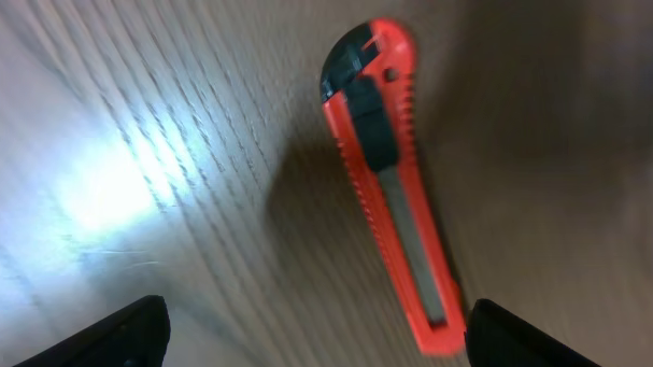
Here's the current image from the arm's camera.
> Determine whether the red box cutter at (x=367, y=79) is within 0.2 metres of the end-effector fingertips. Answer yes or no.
Yes.
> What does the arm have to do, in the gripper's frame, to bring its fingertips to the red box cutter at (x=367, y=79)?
0.019 metres right / 0.054 metres up / 0.061 metres forward.
